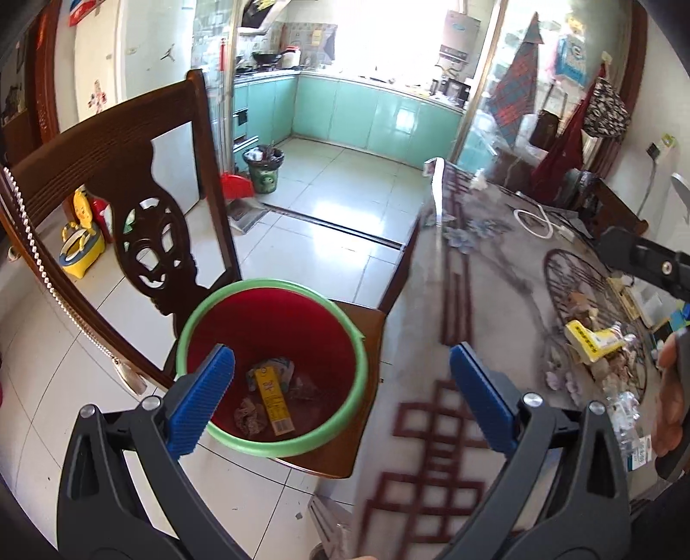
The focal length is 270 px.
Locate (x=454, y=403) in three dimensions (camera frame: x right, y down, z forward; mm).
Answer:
(108, 130, 220)

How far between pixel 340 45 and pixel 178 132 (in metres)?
2.220

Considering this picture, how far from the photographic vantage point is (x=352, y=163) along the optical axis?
2.313m

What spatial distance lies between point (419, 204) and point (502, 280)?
1766mm

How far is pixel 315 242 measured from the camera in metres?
1.488

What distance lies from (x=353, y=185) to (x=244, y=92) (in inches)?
44.57

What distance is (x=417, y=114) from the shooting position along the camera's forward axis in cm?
214.3

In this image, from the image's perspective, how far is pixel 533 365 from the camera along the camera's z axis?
25.9cm

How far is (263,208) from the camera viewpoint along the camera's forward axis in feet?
5.277

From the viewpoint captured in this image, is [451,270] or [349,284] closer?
[451,270]

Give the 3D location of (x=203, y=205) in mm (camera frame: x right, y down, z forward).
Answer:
(-935, -433, 1565)

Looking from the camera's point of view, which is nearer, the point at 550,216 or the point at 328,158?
the point at 550,216

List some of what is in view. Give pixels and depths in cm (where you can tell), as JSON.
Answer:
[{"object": "red bucket", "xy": [276, 318], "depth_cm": 42.7}, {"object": "dark wooden chair", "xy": [116, 172]}, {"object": "yellow packet", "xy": [272, 398], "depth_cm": 42.1}]

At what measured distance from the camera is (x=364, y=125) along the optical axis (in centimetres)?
236.6

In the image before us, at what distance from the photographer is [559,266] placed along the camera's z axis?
0.437 m

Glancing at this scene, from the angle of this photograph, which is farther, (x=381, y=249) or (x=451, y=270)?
(x=381, y=249)

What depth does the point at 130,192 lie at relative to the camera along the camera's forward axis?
0.943ft

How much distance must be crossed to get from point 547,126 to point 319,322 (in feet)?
4.001
